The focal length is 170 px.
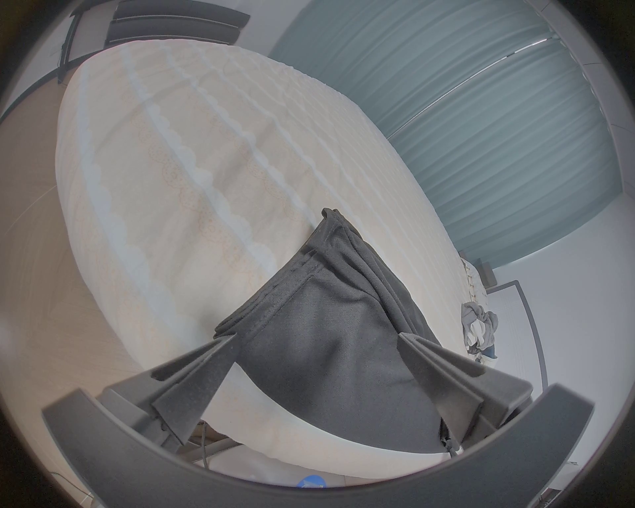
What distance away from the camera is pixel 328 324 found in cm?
14.0

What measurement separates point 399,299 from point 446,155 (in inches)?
63.99

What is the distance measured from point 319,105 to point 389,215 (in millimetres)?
377

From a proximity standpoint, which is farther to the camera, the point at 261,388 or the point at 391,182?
the point at 391,182

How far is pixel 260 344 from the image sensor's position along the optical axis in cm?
10.1

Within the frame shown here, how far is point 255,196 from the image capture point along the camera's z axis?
0.15 metres

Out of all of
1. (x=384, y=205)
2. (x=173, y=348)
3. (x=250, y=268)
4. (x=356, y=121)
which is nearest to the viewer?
(x=173, y=348)

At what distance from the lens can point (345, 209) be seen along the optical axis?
0.799 ft

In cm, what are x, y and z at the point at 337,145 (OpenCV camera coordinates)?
(4.3, -23.5, 33.1)

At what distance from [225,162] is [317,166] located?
141 mm

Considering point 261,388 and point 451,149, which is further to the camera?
point 451,149

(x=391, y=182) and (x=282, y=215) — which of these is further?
(x=391, y=182)

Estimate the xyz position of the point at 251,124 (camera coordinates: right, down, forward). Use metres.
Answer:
(-0.085, -0.168, 0.181)

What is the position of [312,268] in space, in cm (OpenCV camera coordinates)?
(-0.4, 1.2, 14.9)

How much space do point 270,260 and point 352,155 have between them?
347 millimetres

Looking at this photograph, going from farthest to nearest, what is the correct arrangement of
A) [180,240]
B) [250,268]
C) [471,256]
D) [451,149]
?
1. [471,256]
2. [451,149]
3. [250,268]
4. [180,240]

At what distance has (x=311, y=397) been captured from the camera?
103 millimetres

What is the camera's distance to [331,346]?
0.13m

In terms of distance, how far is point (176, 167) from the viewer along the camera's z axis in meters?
0.11

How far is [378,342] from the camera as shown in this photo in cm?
16.5

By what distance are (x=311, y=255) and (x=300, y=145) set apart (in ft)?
0.61

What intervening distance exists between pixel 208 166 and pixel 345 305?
0.586 ft

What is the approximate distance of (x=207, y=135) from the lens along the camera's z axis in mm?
134
